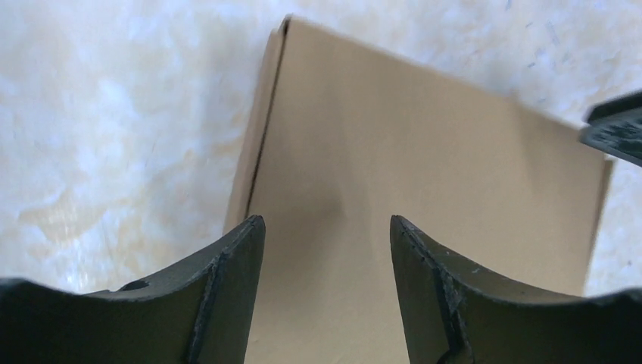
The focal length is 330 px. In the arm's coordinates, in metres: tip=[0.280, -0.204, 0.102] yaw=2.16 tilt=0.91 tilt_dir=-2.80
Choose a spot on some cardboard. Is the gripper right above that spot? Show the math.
Cardboard: pixel (380, 140)
Going straight down, the gripper lands at: (313, 219)
Gap right in the picture ≈ 0.038 m
Gap up in the picture ≈ 0.042 m
Picture right, in the arm's axes = (cos(yaw), sin(yaw)) = (cos(2.16), sin(2.16)) = (-0.556, 0.831)
Picture up, in the arm's axes = (-sin(yaw), cos(yaw)) = (-0.831, -0.556)
Move = gap right × picture right + gap up × picture up = 0.038 × (-0.556, 0.831) + 0.042 × (-0.831, -0.556) = (-0.056, 0.008) m
New position = tip + move = (0.280, -0.204) + (-0.056, 0.008) = (0.224, -0.196) m
Distance to move = √((-0.056)² + 0.008²) = 0.057 m
Lined up (within 0.02 m)? 0.057 ≥ 0.02, so no
